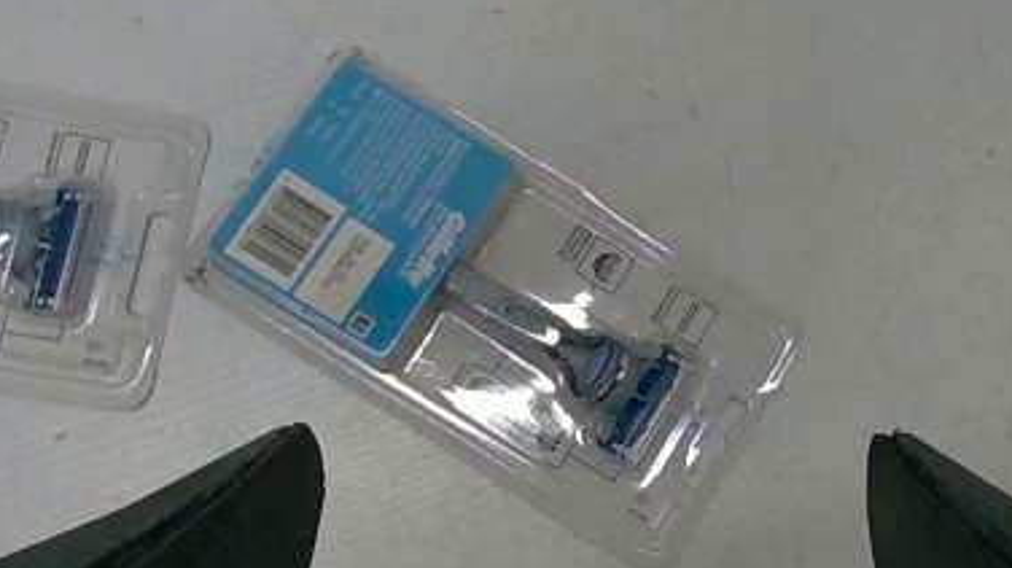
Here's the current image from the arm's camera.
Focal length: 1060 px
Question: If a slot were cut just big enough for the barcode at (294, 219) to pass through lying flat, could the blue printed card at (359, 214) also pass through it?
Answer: no

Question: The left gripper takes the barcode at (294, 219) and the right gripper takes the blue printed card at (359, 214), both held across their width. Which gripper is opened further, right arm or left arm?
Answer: right arm

